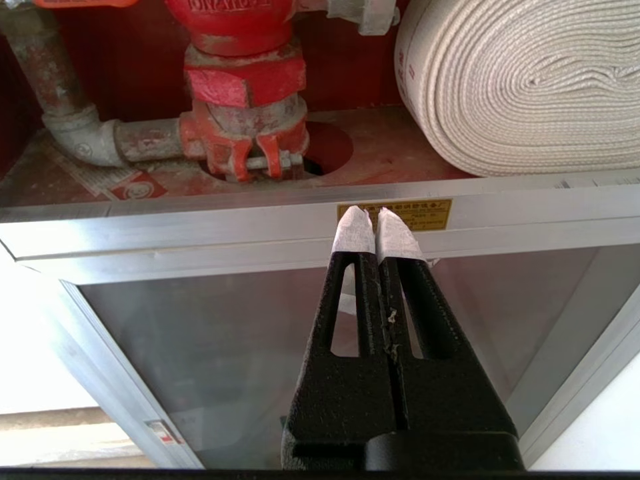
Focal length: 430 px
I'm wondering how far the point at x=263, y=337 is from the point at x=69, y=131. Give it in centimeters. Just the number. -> 26.7
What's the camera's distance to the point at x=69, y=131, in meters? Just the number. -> 0.361
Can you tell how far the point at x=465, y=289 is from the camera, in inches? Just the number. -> 16.9
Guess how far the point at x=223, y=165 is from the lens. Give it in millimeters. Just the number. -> 370
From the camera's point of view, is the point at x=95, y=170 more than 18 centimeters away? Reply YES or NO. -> YES
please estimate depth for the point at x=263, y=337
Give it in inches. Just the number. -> 18.7
